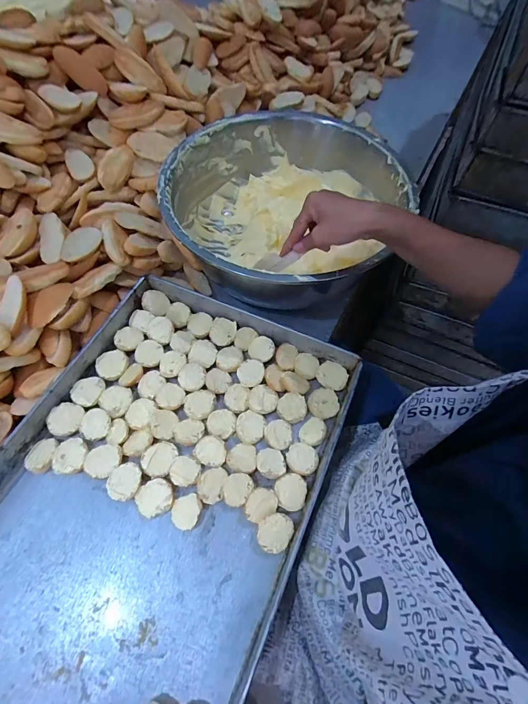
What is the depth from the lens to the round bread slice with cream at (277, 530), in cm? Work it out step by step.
Edge pixels: (275, 512), (275, 554)
Real span across the view ~ 5.0 cm
Span in the image = 554 - 512 = 42 px
Focal length ~ 330 px
Depth = focal length * real span / span in the image = 330 * 5.0 / 42 = 39.3 cm
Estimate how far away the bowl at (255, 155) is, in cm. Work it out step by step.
Edge pixels: (158, 206), (418, 206)
Real span across the view ~ 44.9 cm
Span in the image = 418 - 158 = 260 px
Depth = focal length * real span / span in the image = 330 * 44.9 / 260 = 57.0 cm
